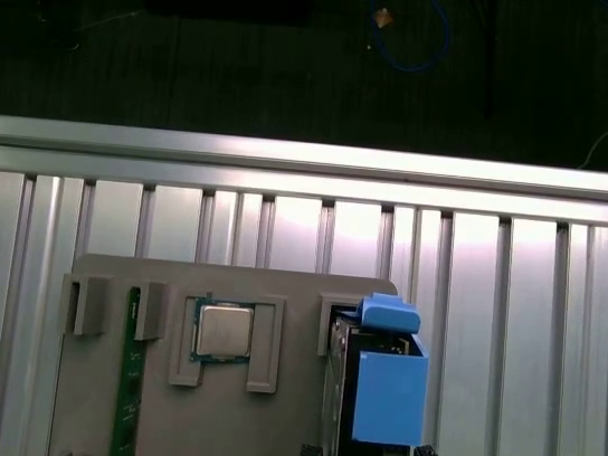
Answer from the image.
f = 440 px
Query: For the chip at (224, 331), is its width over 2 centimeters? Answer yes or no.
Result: Yes
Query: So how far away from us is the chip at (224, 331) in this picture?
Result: 26.6 centimeters.
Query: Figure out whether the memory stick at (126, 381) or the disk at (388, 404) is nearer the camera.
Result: The disk is closest.
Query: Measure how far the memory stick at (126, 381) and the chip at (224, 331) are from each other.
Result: Looks like 6.1 centimeters.
